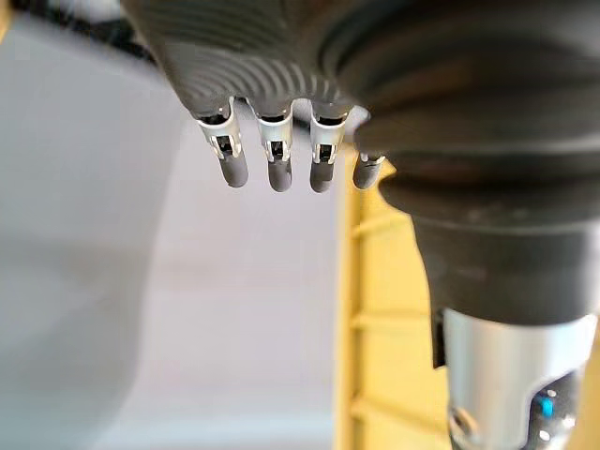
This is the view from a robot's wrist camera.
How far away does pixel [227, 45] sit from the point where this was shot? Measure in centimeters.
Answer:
Approximately 6.3cm
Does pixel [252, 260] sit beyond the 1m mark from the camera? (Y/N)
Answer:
N
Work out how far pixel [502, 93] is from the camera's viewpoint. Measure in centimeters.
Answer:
Approximately 4.5cm
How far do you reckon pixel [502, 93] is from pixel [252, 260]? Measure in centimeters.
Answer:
Approximately 69.0cm
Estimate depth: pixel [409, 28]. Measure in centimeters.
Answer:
Approximately 4.6cm
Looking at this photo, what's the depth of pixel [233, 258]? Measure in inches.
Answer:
Approximately 27.0in
